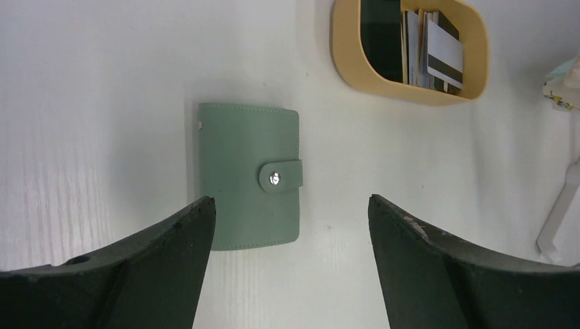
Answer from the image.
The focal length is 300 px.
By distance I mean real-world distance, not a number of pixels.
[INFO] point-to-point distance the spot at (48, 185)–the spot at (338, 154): 21.5 centimeters
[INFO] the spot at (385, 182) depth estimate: 30.8 centimeters
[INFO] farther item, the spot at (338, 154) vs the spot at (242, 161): the spot at (338, 154)
